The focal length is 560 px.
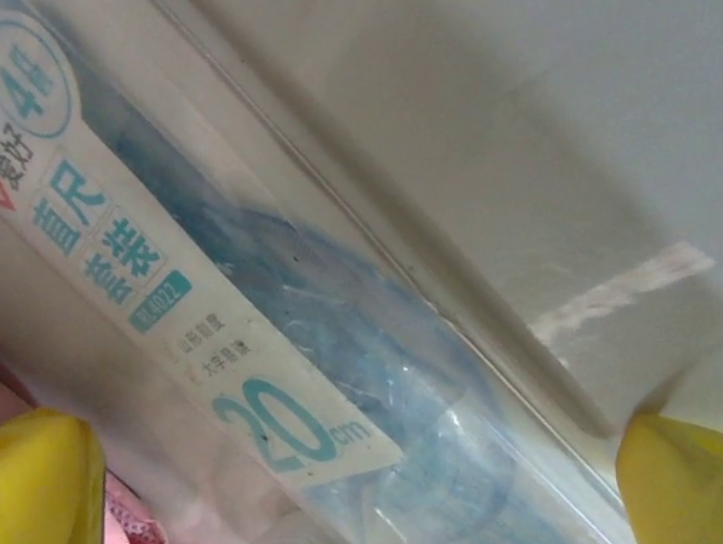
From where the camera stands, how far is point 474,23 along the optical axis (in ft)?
0.21

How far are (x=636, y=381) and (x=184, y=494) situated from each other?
0.17 meters

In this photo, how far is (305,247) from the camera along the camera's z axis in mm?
99

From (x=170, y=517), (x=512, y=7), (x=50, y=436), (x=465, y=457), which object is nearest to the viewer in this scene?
(x=512, y=7)

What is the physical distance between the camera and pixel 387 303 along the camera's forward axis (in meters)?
0.10

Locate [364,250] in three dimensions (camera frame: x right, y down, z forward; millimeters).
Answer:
(0, -4, 93)

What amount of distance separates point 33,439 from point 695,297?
0.10 m

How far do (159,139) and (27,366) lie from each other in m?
0.14

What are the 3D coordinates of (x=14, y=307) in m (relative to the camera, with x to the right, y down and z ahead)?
(-0.109, 0.011, 0.171)

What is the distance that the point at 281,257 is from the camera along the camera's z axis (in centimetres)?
10.3

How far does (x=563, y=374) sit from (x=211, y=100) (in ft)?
0.24

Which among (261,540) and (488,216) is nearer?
(488,216)

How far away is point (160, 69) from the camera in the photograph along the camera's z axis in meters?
0.09

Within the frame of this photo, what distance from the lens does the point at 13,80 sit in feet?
0.35

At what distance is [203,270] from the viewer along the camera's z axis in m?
0.12

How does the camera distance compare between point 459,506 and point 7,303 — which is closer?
point 459,506

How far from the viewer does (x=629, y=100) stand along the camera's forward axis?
63 mm

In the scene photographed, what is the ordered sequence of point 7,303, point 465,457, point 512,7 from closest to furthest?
point 512,7 → point 465,457 → point 7,303

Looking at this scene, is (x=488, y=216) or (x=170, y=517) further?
(x=170, y=517)

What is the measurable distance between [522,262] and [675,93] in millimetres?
30

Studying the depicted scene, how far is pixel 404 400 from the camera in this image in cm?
11.2

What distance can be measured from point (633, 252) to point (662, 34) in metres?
0.03

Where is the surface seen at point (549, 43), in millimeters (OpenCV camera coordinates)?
(21, -26, 63)
